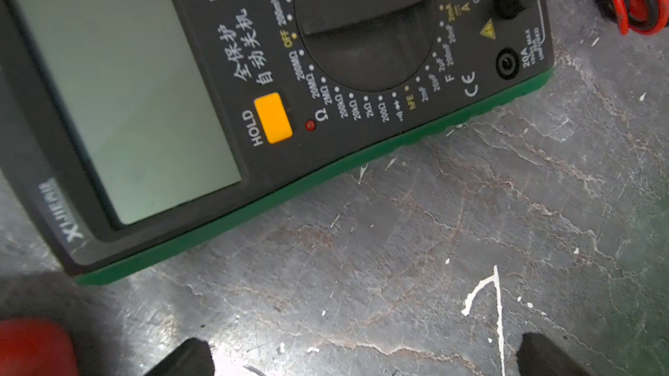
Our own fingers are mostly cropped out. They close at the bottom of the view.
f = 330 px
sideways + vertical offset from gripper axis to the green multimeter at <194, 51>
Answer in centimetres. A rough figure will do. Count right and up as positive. -5, 8
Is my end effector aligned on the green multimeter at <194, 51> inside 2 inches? Nope
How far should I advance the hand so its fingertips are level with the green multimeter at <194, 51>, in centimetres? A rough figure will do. 3
